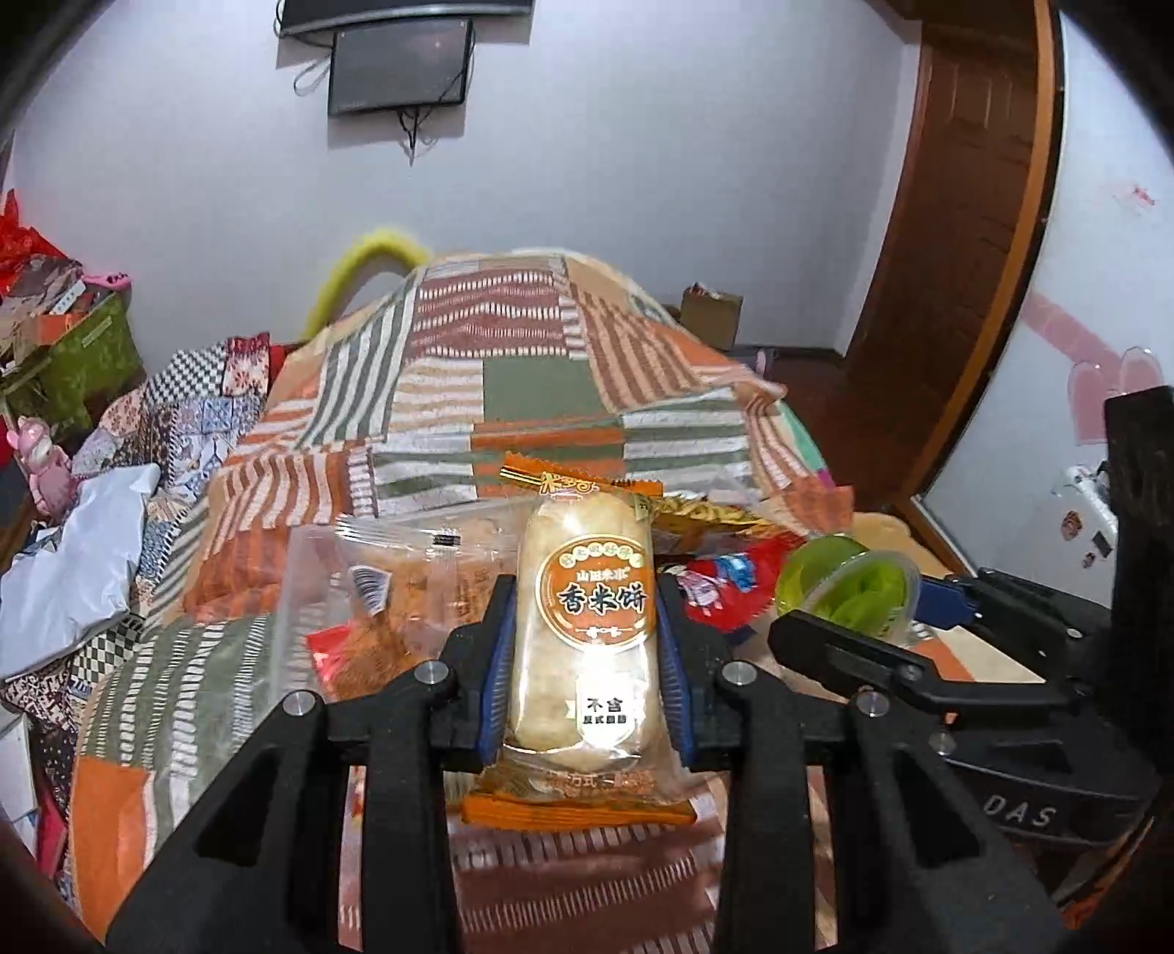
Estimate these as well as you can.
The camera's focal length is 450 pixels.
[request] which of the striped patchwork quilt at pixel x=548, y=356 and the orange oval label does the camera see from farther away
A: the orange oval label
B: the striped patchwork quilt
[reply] B: the striped patchwork quilt
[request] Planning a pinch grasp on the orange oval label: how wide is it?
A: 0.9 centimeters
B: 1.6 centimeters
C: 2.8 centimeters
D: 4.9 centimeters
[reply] C: 2.8 centimeters
